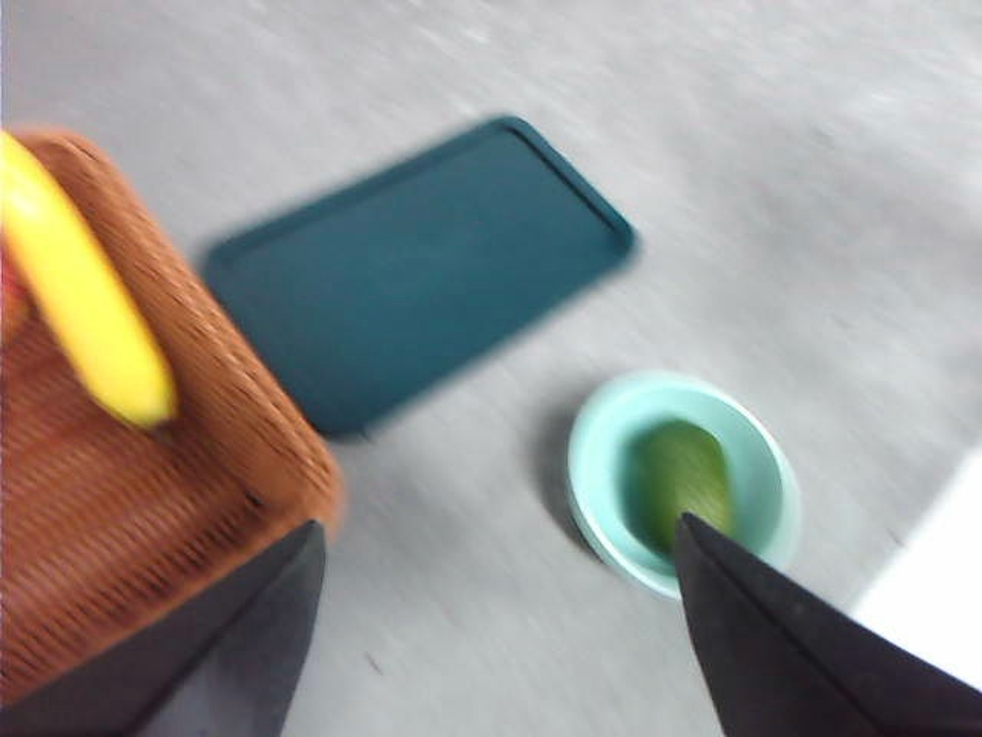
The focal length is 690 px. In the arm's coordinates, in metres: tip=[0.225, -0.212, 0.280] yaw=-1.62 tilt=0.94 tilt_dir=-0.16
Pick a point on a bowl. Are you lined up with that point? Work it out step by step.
Bowl: at (606, 461)
Going straight down, the gripper lands at: (429, 717)
Error right in the image ~ 0.095 m
Error up in the image ~ 0.135 m
Image right, in the arm's axes = (cos(yaw), sin(yaw)) = (cos(-1.62), sin(-1.62)) = (-0.049, -0.999)
Image up, in the arm's axes = (-sin(yaw), cos(yaw)) = (0.999, -0.049)
Move = error right * image right + error up * image up = 0.095 * (-0.049, -0.999) + 0.135 * (0.999, -0.049) = (0.130, -0.102) m
Target = tip + move = (0.225, -0.212) + (0.130, -0.102) = (0.355, -0.314) m
Distance to move = sqrt(0.130**2 + (-0.102)**2) = 0.165 m
Lined up (within 0.02 m)? 0.165 >= 0.02, so no
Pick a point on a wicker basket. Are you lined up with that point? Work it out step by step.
Wicker basket: at (106, 508)
Going straight down, the gripper lands at: (429, 717)
Error right in the image ~ -0.166 m
Error up in the image ~ 0.089 m
Image right, in the arm's axes = (cos(yaw), sin(yaw)) = (cos(-1.62), sin(-1.62)) = (-0.049, -0.999)
Image up, in the arm's axes = (-sin(yaw), cos(yaw)) = (0.999, -0.049)
Move = error right * image right + error up * image up = -0.166 * (-0.049, -0.999) + 0.089 * (0.999, -0.049) = (0.097, 0.161) m
Target = tip + move = (0.225, -0.212) + (0.097, 0.161) = (0.322, -0.051) m
Distance to move = sqrt(0.097**2 + 0.161**2) = 0.188 m
Lined up (within 0.02 m)? 0.188 >= 0.02, so no
